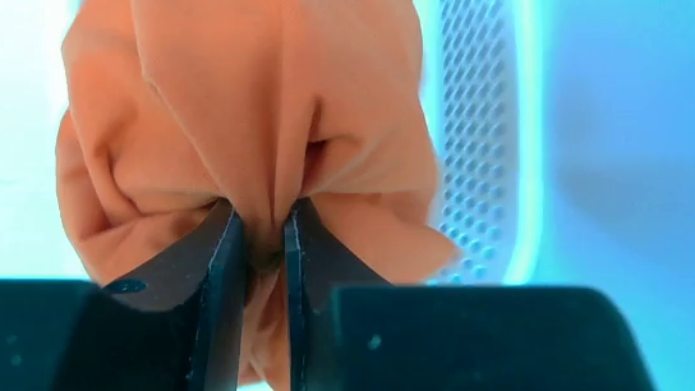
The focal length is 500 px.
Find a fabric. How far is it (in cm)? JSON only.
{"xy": [243, 63], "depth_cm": 11.8}
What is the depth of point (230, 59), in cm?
11.8
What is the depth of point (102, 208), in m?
0.138
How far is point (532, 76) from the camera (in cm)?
27.5
